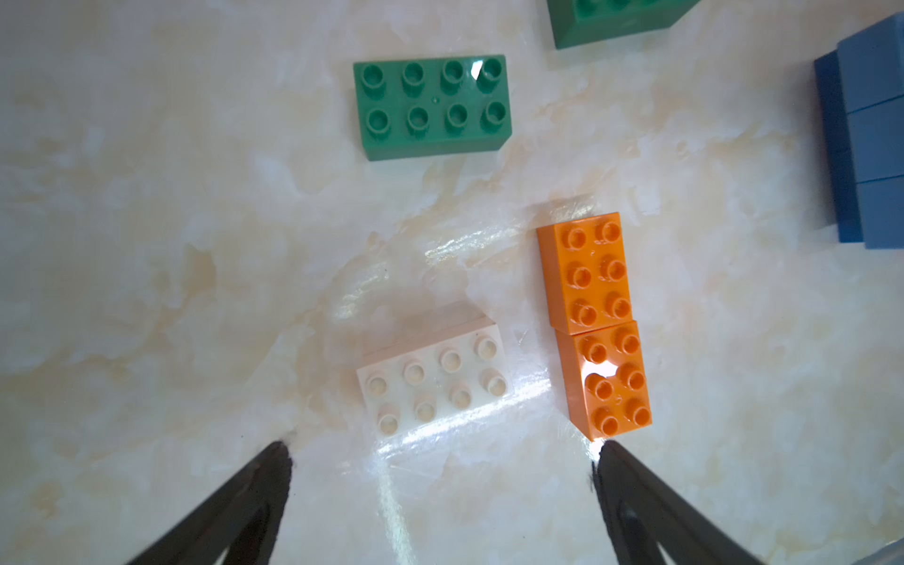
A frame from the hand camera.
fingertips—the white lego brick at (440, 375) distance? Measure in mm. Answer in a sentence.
The gap from the gripper tips to the white lego brick at (440, 375) is around 47 millimeters.
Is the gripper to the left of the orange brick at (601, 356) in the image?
yes
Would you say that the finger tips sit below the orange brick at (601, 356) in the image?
Yes.
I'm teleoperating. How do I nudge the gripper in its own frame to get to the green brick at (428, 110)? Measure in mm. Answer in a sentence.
The gripper-frame move from the fingertips to the green brick at (428, 110) is 7 millimeters to the left, 86 millimeters up and 81 millimeters forward.
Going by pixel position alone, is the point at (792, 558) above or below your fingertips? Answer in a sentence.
In the picture, the point at (792, 558) is below the fingertips.
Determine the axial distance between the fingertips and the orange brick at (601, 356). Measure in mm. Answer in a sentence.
Moving straight along its axis, the tool tip reaches the level of the orange brick at (601, 356) after 53 millimeters.
